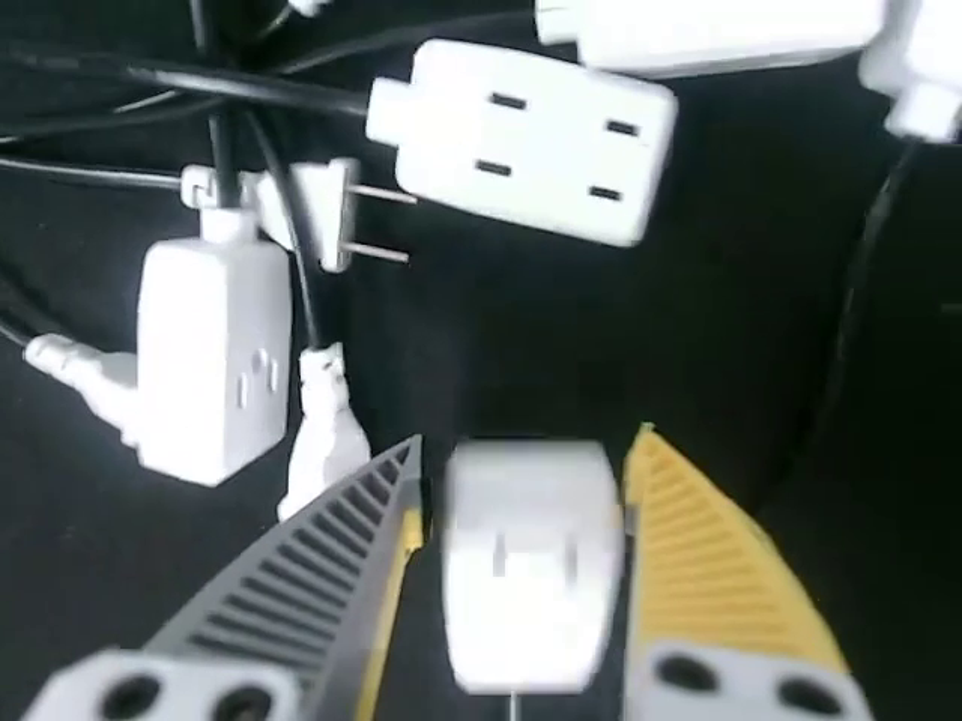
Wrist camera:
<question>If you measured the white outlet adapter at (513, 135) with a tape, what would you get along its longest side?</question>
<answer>56 mm</answer>
